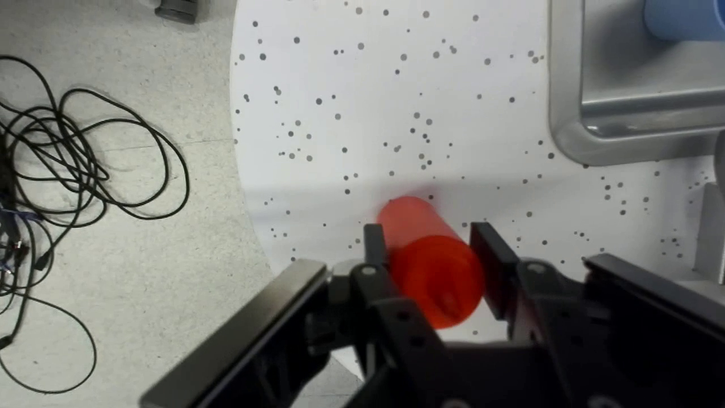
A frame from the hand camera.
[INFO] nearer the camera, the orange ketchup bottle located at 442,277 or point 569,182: the orange ketchup bottle located at 442,277
